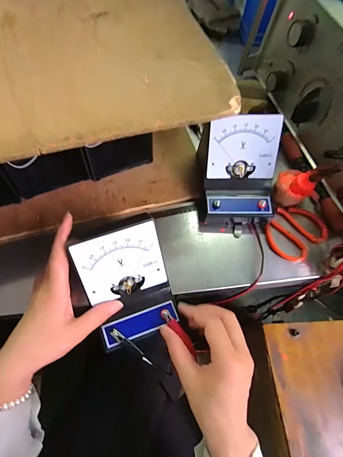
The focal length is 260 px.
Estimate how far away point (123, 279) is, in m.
0.244
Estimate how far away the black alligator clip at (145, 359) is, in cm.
28.6
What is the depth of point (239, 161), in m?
0.305
